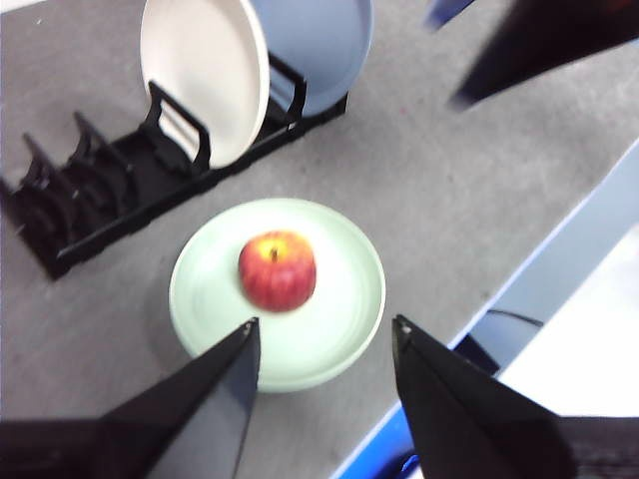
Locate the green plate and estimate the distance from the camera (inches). (x=344, y=310), 17.1 inches
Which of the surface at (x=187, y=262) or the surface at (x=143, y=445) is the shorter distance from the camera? the surface at (x=143, y=445)
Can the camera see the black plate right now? no
